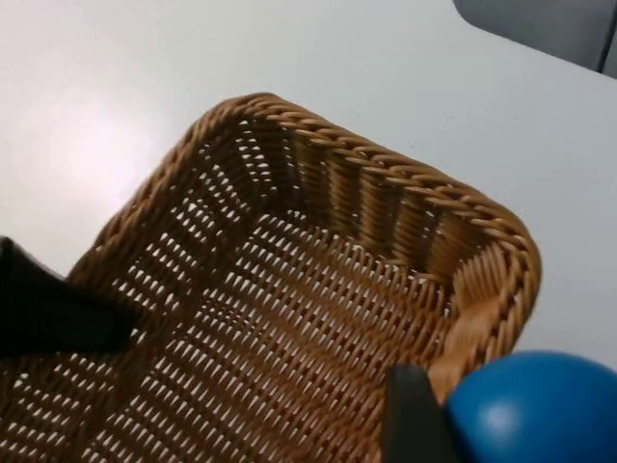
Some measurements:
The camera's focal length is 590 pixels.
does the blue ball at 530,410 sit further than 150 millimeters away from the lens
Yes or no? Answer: no
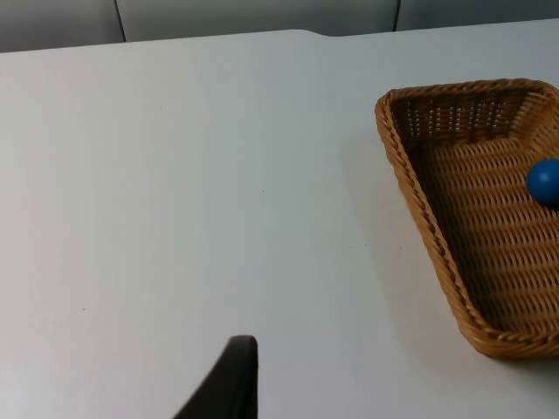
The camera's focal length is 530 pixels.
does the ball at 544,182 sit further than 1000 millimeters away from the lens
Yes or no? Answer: no
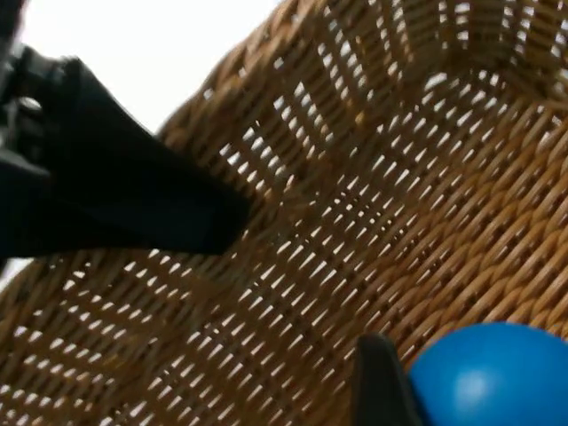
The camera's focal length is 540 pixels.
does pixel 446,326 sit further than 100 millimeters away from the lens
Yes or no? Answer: yes
